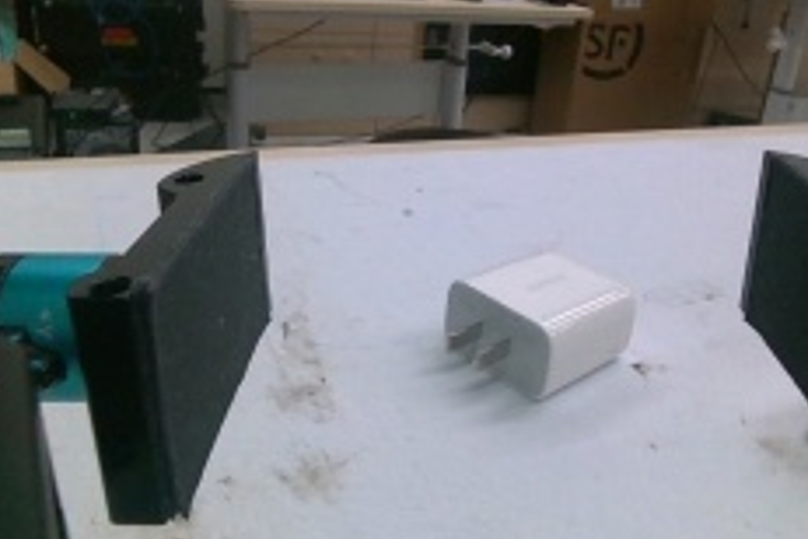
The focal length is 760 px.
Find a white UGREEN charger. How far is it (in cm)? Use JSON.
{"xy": [540, 316], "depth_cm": 24.4}
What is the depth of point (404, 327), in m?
0.284
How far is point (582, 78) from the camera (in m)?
2.712
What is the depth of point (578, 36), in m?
2.651
